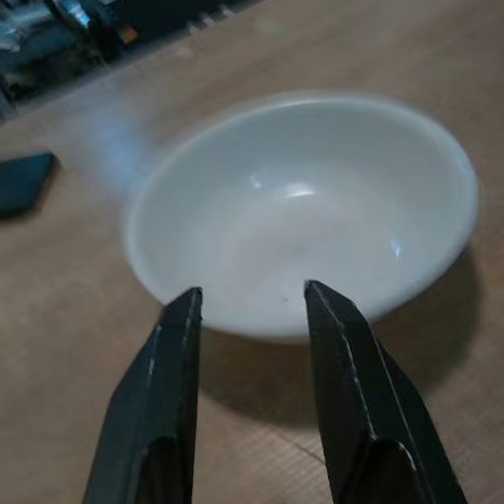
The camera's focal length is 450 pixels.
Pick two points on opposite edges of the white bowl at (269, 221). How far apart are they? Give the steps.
Actual size ≈ 15.3 cm
Edges: (127, 256), (473, 172)
Apparent size = √((473 − 127)² + (256 − 172)²) = 356 px
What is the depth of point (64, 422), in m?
0.21
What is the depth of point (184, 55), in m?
0.45
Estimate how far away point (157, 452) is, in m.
0.07
